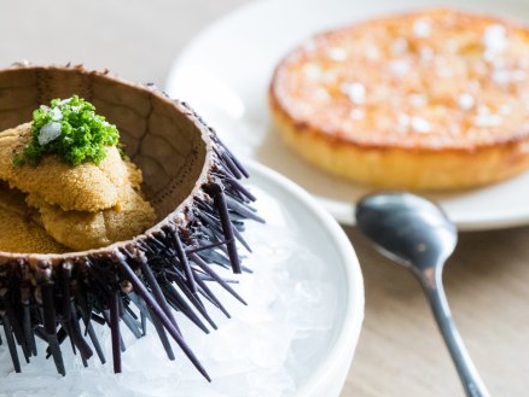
**Question:** What's the camera's distance to the green herb garnish at (68, 133)? Measure in centimeters.
**Answer:** 36.9 cm

**Question:** Distance of the spoon bowl at (407, 228) from the lens? Measure in centimeters.
**Answer:** 47.6 cm

**Question:** What's the camera depth reading for the urchin shell rim at (67, 256)? Measure in centimeters.
**Answer:** 33.6 cm

**Question:** What's the depth to the spot at pixel (403, 94)? Measure in centimeters.
**Answer:** 56.7 cm

**Question:** Relative to the camera, is the spot at pixel (476, 77) nearer than the spot at pixel (38, 293)? (Y/N)
**Answer:** N

